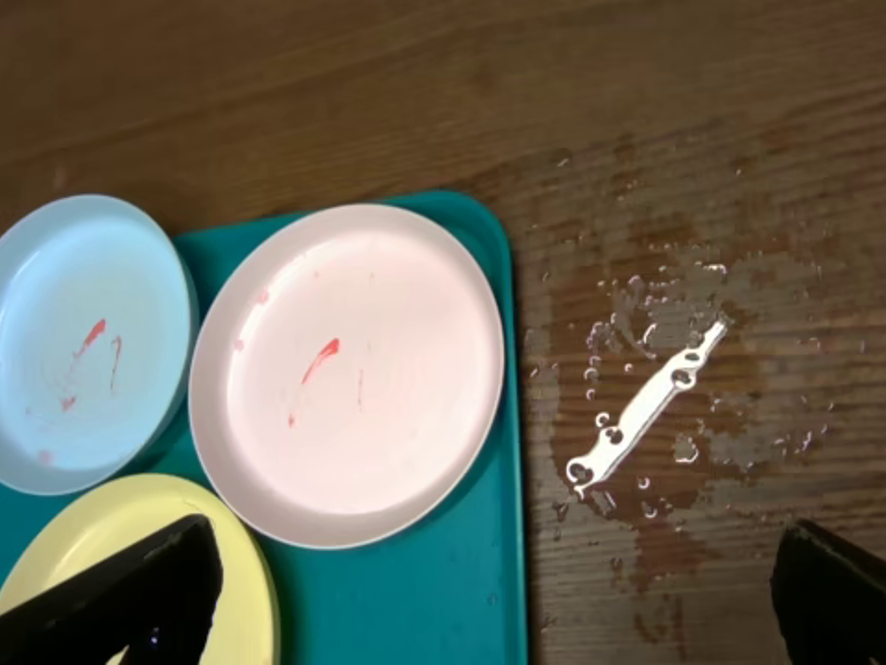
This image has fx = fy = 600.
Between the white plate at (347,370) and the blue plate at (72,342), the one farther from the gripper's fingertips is the blue plate.
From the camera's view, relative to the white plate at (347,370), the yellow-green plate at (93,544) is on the left.
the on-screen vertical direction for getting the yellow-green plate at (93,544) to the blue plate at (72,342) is up
